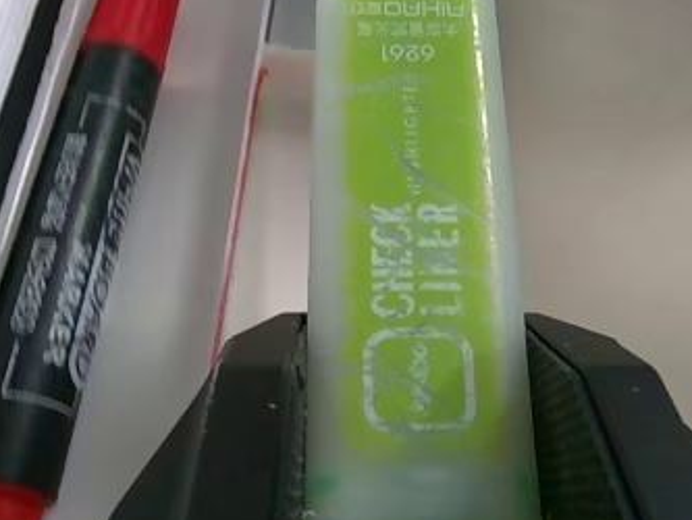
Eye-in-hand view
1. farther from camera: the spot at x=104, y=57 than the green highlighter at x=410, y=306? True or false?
True.
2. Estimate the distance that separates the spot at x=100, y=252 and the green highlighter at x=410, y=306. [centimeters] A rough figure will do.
It's about 8 cm.
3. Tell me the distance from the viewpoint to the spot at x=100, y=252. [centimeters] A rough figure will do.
About 15 cm from the camera.
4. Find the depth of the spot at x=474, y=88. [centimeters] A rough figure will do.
Close to 10 cm.
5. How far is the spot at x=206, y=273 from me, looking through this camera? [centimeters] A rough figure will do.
About 16 cm from the camera.
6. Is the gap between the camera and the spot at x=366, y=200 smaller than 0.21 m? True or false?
True.
